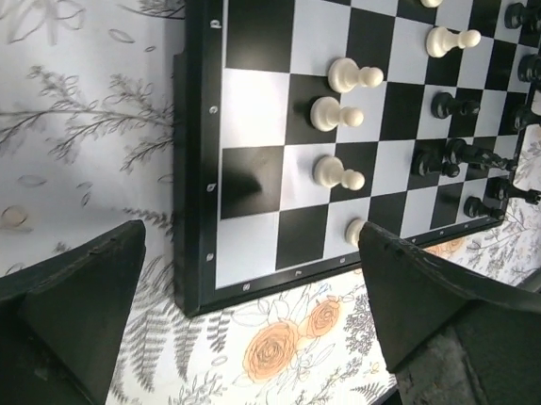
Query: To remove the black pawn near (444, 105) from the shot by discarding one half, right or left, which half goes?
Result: right
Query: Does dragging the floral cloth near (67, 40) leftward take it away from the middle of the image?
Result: yes
